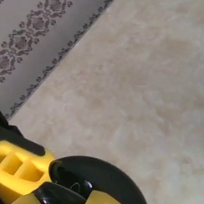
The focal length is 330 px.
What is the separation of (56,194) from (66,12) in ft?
2.403

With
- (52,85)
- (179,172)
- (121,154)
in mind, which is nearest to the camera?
(179,172)

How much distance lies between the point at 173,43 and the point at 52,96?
263 mm

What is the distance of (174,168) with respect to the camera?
49.2 centimetres

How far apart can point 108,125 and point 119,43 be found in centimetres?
19.0

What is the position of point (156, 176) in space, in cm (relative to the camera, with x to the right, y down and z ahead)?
(7.9, 10.9, 49.7)

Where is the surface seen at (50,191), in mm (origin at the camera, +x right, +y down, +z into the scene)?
(-14, 24, 88)

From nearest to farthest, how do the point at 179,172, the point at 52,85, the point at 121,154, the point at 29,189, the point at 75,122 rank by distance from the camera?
the point at 29,189 < the point at 179,172 < the point at 121,154 < the point at 75,122 < the point at 52,85

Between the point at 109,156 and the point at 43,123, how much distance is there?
175mm

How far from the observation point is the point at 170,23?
2.133ft

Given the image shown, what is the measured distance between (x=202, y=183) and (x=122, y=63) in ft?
0.919

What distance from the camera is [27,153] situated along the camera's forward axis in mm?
161

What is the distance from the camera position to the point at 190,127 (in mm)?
516

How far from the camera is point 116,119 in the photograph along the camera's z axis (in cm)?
58.4

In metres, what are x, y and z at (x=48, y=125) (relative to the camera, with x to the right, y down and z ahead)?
(-0.108, 0.047, 0.649)

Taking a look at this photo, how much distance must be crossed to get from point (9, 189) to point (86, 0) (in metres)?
0.713

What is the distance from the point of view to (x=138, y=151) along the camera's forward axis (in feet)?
1.744

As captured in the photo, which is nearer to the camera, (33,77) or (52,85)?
(52,85)

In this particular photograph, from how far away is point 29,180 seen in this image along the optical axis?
15.4cm

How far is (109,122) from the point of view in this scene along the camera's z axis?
23.09 inches

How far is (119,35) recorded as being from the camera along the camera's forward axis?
0.697 metres

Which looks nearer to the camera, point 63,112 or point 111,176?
point 111,176

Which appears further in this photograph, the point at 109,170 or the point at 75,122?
the point at 75,122
